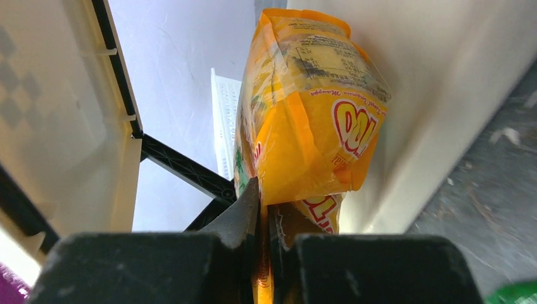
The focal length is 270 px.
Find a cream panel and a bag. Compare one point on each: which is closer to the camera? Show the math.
Cream panel: pixel (443, 95), depth ≈ 12.5 cm
Bag: pixel (310, 126), depth ≈ 10.5 cm
Comparison: 10.5 < 12.5
Closer: bag
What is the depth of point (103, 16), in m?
0.257
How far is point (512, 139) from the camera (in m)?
0.123
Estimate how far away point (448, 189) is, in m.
0.159
